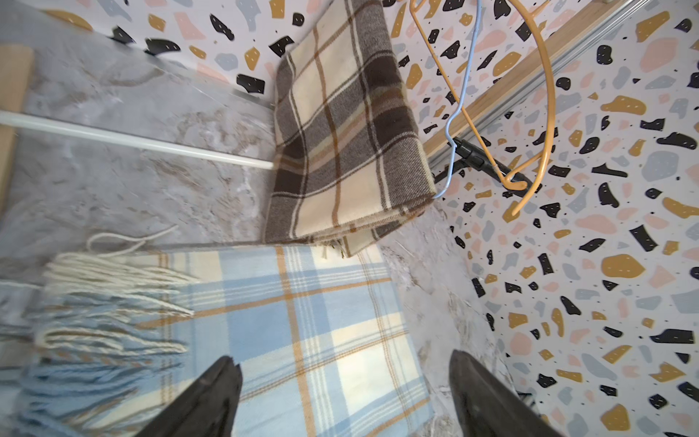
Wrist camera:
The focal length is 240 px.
1. Sideways, where's the cloth seen at [353, 184] compared to the fingertips? (Unit: mm) A rough figure will do. Return JSON. Count left as positive.
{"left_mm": -11}
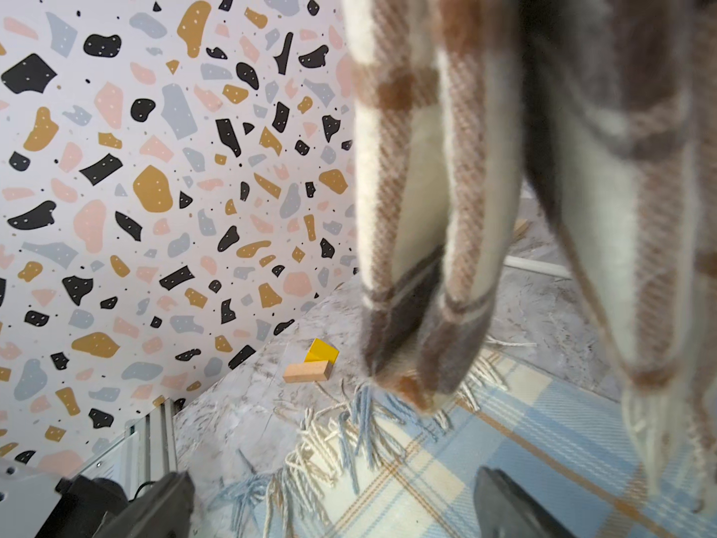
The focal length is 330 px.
2. Sideways, where's the wooden block seen at [301, 372] compared to the fingertips? (Unit: mm) A rough figure will do. Return JSON. Use signs: + is left.
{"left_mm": 55}
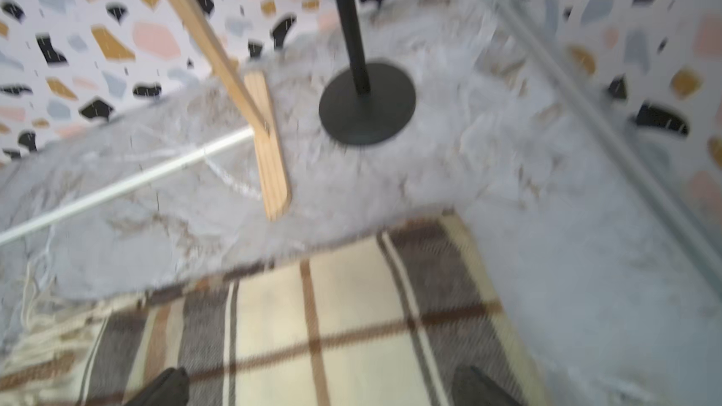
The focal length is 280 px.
3. Sideways, where's the cloth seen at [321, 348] compared to the fingertips? (Unit: mm) A rough figure will do. Return JSON. Positive means left.
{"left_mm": 2}
